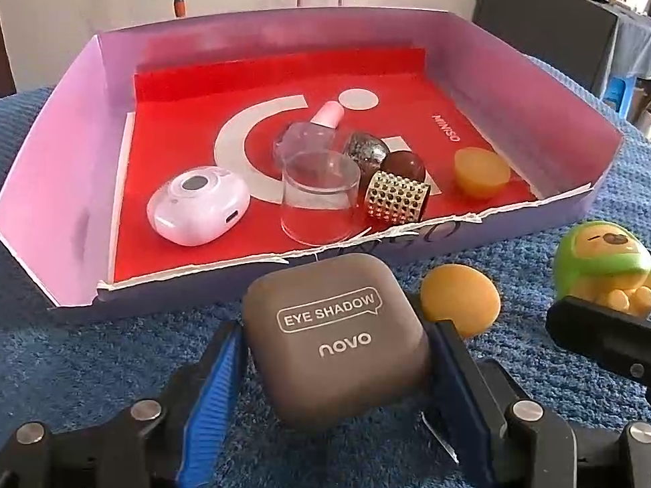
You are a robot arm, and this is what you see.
What is the distance between the camera and the white earbud case located at [197, 205], in mm? Reply in plain English.
Answer:
Its depth is about 187 millimeters.
What is the distance between the camera and the purple tray located at [50, 185], in mm? Reply in plain English.
Answer:
Its depth is about 168 millimeters.
What is the distance between the camera and the dark cabinet located at [545, 17], in mm? Reply in plain English.
Answer:
Its depth is about 1134 millimeters.
What is the distance between the camera and the brown eye shadow case located at [334, 335], in mm? Reply in plain English.
Answer:
Its depth is about 107 millimeters.
What is the distance between the camera and the orange disc located at [482, 173], in mm? Reply in plain English.
Answer:
Its depth is about 235 millimeters.
What is the distance between the camera and the gold studded cylinder located at [397, 197], in mm? Reply in plain English.
Answer:
Its depth is about 207 millimeters.
